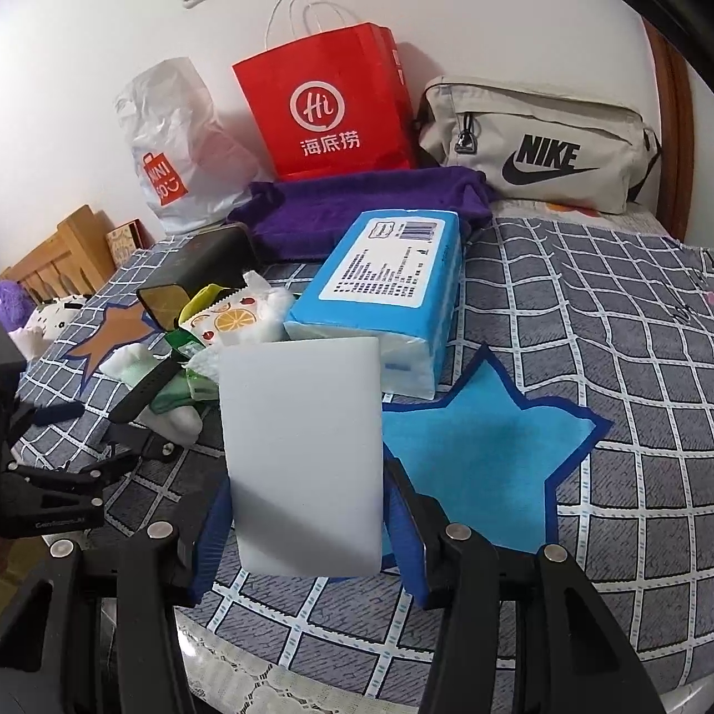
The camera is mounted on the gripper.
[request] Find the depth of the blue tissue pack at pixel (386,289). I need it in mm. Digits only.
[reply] 193
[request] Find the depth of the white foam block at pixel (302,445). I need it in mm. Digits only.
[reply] 101
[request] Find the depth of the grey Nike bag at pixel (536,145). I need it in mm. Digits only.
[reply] 285
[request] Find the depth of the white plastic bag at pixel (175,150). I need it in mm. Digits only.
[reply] 425
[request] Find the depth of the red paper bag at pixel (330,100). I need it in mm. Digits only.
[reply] 369
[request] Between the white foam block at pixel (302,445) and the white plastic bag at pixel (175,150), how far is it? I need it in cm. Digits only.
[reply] 54.4
